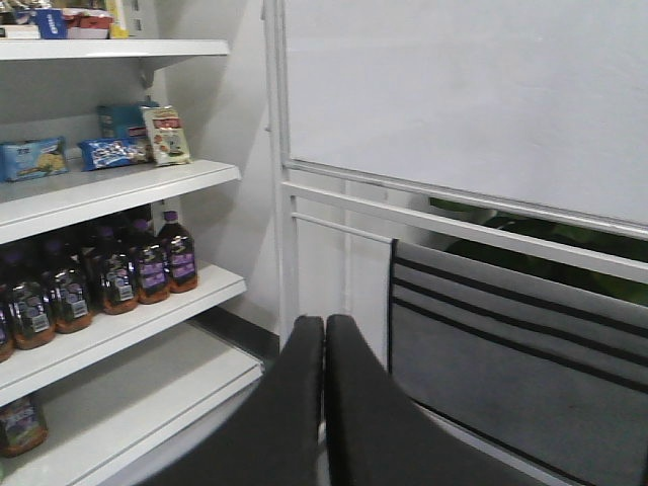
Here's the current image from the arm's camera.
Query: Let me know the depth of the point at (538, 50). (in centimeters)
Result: Approximately 60.6 cm.
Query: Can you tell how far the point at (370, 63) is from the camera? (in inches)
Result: Approximately 29.7 in.
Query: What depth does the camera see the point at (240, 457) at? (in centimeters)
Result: Approximately 6.4 cm.
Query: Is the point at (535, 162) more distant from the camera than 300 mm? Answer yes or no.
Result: Yes.
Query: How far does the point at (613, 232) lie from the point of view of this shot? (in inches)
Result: Approximately 23.8 in.
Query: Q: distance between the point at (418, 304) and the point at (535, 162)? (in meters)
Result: Approximately 0.290 m.
